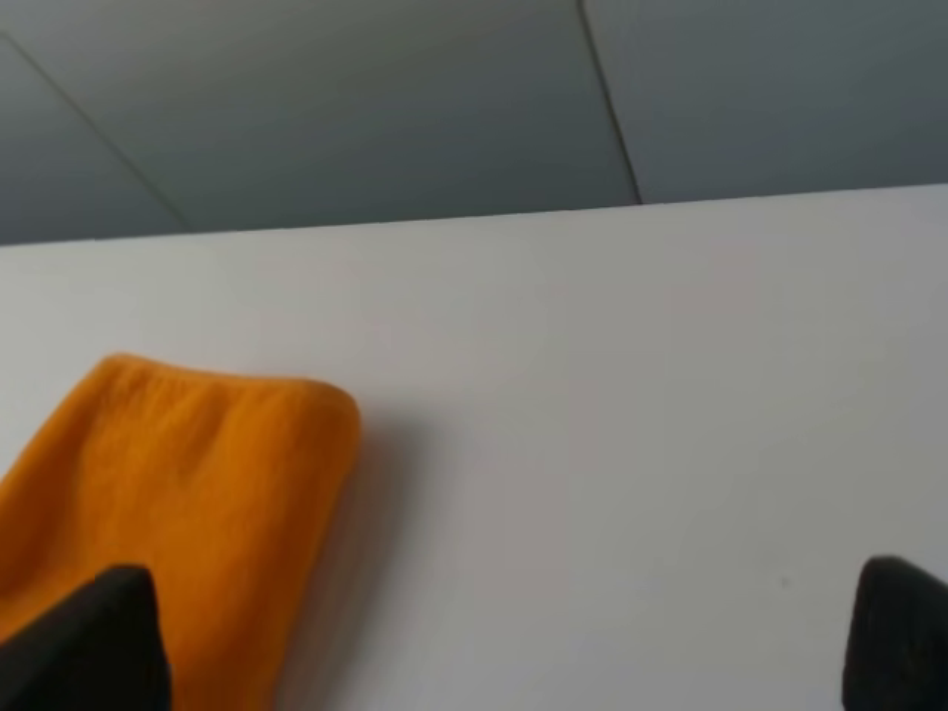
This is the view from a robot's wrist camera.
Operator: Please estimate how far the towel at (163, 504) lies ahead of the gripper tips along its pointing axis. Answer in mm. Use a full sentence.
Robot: The gripper's remaining advance to be level with the towel is 273 mm.
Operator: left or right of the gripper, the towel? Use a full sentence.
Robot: Relative to the end effector, the towel falls on the left.
